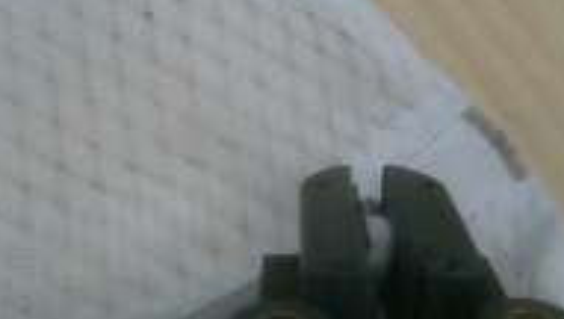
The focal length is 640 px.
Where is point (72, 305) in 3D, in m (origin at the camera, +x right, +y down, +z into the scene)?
(-0.037, 0.026, 0.116)

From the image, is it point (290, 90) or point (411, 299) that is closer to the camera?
point (411, 299)

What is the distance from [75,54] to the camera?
135mm

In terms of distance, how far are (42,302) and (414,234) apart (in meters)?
0.075

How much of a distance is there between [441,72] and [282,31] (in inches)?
1.45

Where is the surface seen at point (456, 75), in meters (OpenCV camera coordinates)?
(0.039, -0.019, 0.143)

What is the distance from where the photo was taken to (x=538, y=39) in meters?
0.148

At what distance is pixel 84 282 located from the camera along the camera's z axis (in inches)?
4.86

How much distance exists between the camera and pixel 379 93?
0.439ft

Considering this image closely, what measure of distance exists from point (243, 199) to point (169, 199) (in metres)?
0.015

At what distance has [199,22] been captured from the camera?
0.461 feet

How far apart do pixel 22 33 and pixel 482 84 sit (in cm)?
9.9

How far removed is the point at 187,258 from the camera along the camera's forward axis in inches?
4.94

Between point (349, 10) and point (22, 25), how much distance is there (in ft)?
0.230

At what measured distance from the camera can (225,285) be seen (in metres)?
0.111

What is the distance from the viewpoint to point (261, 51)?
5.53 inches

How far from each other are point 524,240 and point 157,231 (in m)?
0.070

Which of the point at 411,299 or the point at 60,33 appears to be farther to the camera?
the point at 60,33

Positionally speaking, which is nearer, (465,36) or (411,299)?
(411,299)

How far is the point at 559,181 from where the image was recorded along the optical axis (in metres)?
0.136

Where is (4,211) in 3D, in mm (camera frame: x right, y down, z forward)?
(-53, 10, 124)
